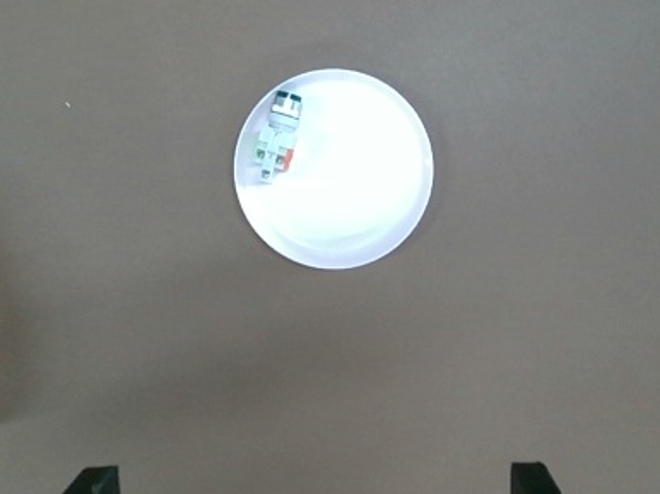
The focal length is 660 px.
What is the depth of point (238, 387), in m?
0.655
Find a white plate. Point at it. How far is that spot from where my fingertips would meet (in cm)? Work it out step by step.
Where the fingertips would meet: at (315, 477), depth ≈ 16.4 cm
White plate: at (353, 192), depth ≈ 62.7 cm
Forward = object depth − fingertip depth = 62.7 − 16.4 = 46.3 cm
Right of the fingertips ≈ 0.5 cm
Down from the fingertips ≈ -10.2 cm
Straight-line distance = √(forward² + right² + down²) = √(46.3² + 0.5² + (-10.2)²) = 47.4 cm
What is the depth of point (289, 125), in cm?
59.9
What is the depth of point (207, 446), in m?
0.664
